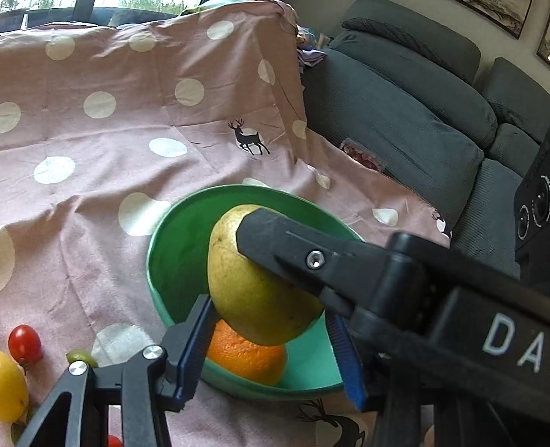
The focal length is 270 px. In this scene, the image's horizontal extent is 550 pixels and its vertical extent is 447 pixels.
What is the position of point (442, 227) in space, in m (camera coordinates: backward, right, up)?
(-0.565, 0.412, -0.006)

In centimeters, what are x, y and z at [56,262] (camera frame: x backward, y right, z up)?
(-18.4, -20.3, -3.3)

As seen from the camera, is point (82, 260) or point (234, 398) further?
point (82, 260)

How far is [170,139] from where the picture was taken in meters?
0.441

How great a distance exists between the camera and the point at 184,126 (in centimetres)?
49.2

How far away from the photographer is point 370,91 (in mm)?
708

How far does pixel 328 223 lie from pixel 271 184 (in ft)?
0.704

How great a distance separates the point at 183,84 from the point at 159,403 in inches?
23.70

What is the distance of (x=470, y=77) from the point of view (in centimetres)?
69.1

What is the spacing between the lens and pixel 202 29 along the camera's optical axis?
1.712 feet

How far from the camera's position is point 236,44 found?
0.530 m

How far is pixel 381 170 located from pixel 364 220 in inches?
6.94

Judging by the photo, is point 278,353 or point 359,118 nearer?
point 278,353

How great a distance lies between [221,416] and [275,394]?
0.049 meters

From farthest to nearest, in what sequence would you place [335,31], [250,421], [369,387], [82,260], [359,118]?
[335,31] → [359,118] → [82,260] → [250,421] → [369,387]

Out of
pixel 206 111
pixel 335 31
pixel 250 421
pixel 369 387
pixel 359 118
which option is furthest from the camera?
pixel 335 31

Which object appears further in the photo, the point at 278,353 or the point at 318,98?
the point at 318,98

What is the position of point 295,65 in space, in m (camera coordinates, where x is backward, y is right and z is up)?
(-0.621, 0.054, 0.421)

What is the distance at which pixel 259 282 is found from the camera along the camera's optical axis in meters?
0.095

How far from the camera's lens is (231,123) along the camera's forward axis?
1.828 feet

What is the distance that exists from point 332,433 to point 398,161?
644 millimetres

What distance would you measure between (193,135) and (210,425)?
1.580ft

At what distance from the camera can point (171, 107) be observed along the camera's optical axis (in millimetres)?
493
